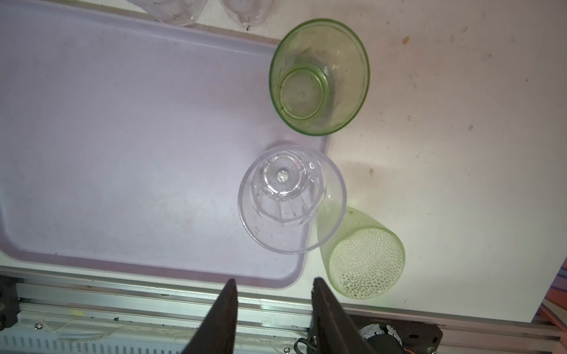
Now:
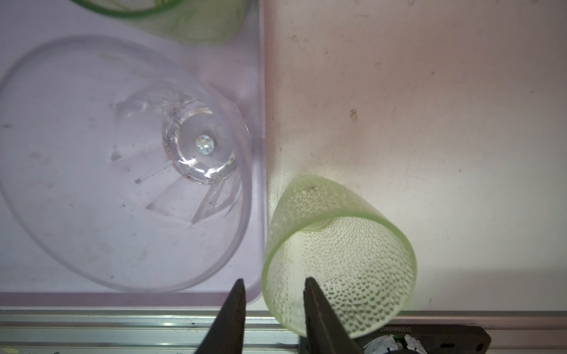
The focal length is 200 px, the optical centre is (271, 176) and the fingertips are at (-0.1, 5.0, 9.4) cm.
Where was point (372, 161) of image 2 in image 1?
[378, 201]
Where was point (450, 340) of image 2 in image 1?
[416, 332]
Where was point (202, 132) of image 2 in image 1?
[282, 168]
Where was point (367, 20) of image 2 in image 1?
[386, 123]
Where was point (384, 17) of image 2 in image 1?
[394, 123]
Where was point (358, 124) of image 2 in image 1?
[373, 177]
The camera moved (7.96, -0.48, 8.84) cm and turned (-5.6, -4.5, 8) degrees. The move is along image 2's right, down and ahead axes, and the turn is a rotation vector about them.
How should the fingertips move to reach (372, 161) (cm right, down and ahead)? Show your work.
Same point in image 1: (378, 201)
Lens distortion: small
Without the rotation = (378, 201) rotated by (5.6, 4.5, -8) degrees = (400, 165)
Parallax in x = 400 - 372 = 28 px
Pixels from centre = 400 - 271 = 129 px
Depth = (focal length * move right - pixels from centre * move ahead) / parallax = (200 * 7.96 - 129 * 8.84) / 28 = (1592 - 1140.36) / 28 = 451.64 / 28 = 16.1 cm
Right of the camera = (x - centre x) * depth / focal length = (372 - 271) * 16.1 / 200 = 8.1 cm
Down from the camera = (y - centre y) * depth / focal length = (161 - 176) * 16.1 / 200 = -1.2 cm
Offset = (right, down, depth) - fingertips = (8.1, -1.2, 16.1) - (-0.1, 5.0, 9.4) = (8.2, -6.2, 6.7) cm
Would closing now pinch that exact spot? no
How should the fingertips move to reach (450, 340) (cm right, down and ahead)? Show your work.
Same point in image 1: (416, 332)
Lens distortion: small
Without the rotation = (416, 332) rotated by (5.6, 4.5, -8) degrees = (450, 289)
Parallax in y = 289 - 340 = -51 px
Pixels from centre = 289 - 176 = 113 px
Depth = (focal length * move down - pixels from centre * move ahead) / parallax = (200 * (-0.48) - 113 * 8.84) / (-51) = (-96 - 998.92) / (-51) = -1094.92 / (-51) = 21.5 cm
Right of the camera ≈ 19.4 cm
Down from the camera ≈ 16.6 cm
Offset = (right, down, depth) - fingertips = (19.4, 16.6, 21.5) - (-0.1, 5.0, 9.4) = (19.5, 11.6, 12.1) cm
Would closing now pinch that exact spot? no
